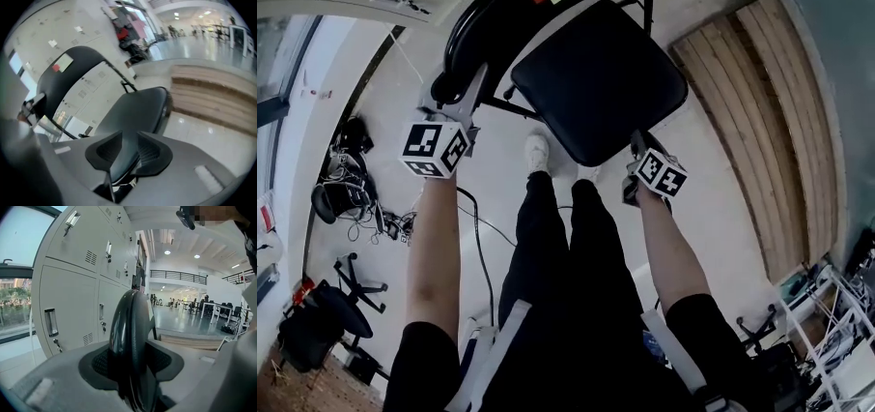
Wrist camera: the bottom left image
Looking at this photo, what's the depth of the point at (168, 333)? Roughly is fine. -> About 1167 mm.
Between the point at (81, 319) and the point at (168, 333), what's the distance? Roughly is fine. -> About 1401 mm.
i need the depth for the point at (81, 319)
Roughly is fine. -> About 293 mm.
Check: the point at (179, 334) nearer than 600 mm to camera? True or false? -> False.
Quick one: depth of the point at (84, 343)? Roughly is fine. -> About 321 mm.
